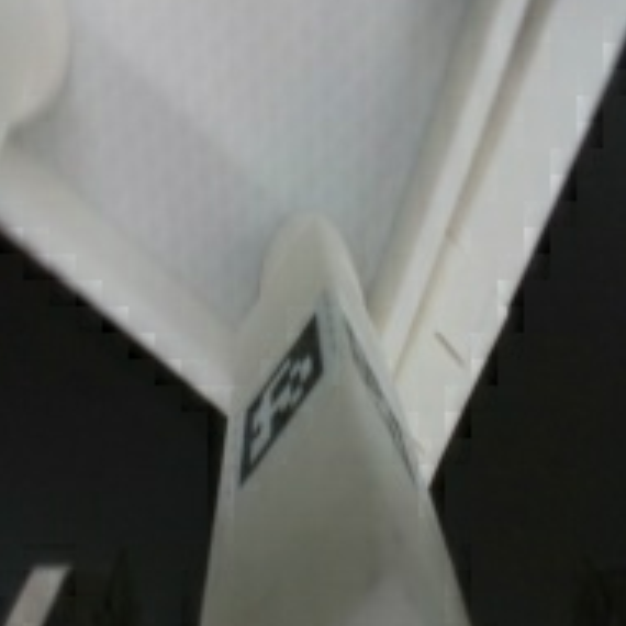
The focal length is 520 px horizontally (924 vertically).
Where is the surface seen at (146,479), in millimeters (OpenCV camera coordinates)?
(-62, 35, 196)

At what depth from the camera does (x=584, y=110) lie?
0.15 meters

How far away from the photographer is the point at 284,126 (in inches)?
6.90

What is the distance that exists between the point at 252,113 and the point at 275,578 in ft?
0.39

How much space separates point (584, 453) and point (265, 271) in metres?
0.13

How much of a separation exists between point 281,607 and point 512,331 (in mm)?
150

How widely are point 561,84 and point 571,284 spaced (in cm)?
5.7

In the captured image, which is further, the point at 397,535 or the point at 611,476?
the point at 611,476

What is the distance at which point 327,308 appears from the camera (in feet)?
0.36

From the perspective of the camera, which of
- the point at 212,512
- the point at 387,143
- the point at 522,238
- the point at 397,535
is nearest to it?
the point at 397,535

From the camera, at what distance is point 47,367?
0.19m

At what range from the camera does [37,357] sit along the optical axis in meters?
0.18

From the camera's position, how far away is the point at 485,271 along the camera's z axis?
0.16 metres

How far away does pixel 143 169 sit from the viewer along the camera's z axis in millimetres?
175

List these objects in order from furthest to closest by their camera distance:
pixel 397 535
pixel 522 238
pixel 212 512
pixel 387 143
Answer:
pixel 212 512, pixel 387 143, pixel 522 238, pixel 397 535

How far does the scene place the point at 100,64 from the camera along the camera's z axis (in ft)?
0.55

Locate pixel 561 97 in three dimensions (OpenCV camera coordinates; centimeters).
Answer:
(7.2, -3.5, 15.1)

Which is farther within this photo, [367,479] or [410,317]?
[410,317]

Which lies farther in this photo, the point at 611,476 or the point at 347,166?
the point at 611,476

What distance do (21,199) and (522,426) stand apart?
180mm

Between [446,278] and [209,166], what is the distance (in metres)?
0.08

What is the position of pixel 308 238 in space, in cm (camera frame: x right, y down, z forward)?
(-0.1, -1.1, 14.0)

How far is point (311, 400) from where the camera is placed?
9.3 cm
